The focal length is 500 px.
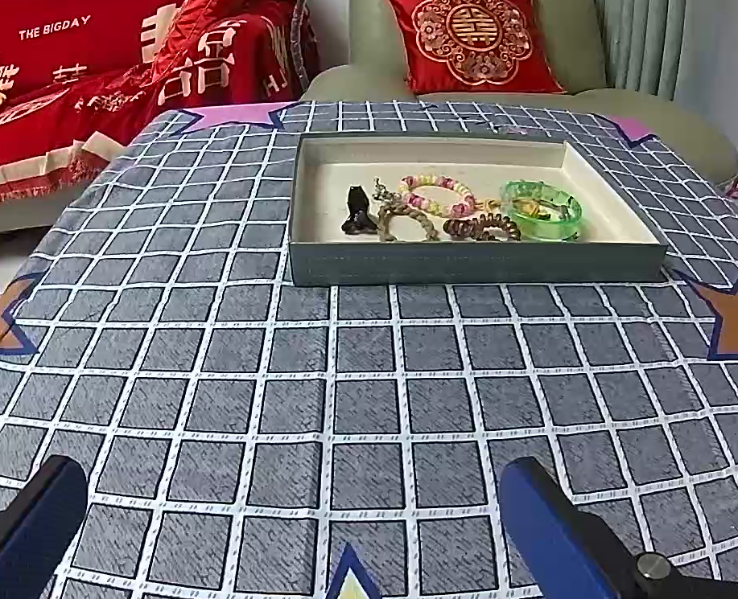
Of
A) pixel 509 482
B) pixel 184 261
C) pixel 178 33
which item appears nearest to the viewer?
pixel 509 482

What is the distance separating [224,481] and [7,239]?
1.591 metres

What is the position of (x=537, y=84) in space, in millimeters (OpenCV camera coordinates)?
(444, -542, 1136)

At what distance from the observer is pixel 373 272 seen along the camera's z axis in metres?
0.334

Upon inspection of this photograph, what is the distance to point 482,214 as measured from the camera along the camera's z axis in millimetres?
414

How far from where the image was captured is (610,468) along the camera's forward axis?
0.754 ft

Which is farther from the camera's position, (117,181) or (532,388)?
(117,181)

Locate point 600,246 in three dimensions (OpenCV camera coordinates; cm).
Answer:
(16.9, -3.9, 33.1)

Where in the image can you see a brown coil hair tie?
(483, 228)

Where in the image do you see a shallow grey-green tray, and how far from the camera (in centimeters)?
[473, 268], 33.8 centimeters

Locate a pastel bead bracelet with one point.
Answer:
[437,194]

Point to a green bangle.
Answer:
(543, 208)

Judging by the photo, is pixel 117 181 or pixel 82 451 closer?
pixel 82 451

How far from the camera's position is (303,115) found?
0.632 m

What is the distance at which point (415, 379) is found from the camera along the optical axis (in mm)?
277

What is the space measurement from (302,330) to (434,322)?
0.083m

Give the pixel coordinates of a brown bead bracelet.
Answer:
[398, 227]

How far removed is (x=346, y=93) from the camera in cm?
90.0

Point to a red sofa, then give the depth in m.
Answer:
[63, 42], 1.341 m

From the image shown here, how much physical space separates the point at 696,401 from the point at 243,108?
65.5cm

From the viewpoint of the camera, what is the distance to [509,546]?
0.198 meters

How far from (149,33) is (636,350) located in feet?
5.509

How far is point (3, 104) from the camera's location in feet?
4.290
